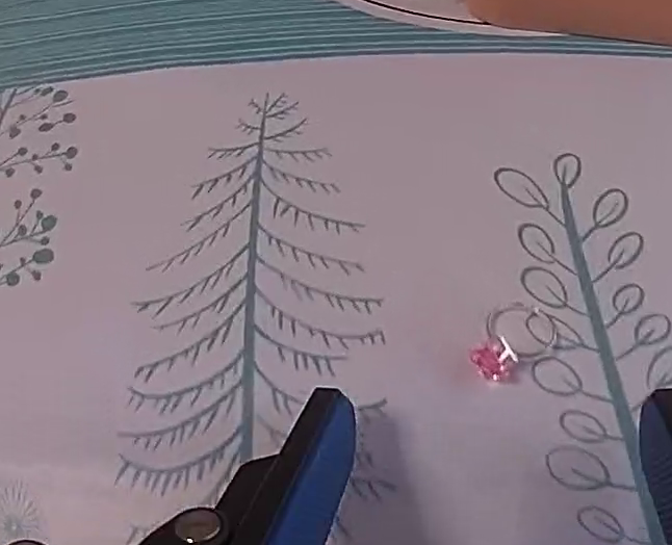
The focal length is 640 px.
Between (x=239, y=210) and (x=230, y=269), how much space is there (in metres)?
0.02

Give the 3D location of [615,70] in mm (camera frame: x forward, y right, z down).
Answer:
(197, 94, -70)

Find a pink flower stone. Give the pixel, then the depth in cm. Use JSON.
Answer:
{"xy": [501, 348], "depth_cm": 14.3}

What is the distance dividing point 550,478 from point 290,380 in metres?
0.06

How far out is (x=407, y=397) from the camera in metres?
0.14

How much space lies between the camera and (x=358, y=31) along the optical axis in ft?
0.71

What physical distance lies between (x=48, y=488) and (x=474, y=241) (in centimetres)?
12.4

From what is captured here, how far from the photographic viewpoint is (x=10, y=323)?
0.16 meters

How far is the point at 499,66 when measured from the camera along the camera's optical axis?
0.20 m

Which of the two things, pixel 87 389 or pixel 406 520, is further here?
pixel 87 389

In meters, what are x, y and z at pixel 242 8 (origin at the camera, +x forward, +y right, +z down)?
(0.231, -0.040, -0.099)

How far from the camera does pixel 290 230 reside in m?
0.17

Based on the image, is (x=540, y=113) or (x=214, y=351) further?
(x=540, y=113)

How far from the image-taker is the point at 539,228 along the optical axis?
163 mm

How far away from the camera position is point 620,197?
16.6 cm

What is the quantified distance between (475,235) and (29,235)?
0.428 ft

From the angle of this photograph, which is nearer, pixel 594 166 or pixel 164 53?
pixel 594 166

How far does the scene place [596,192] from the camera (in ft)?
0.55
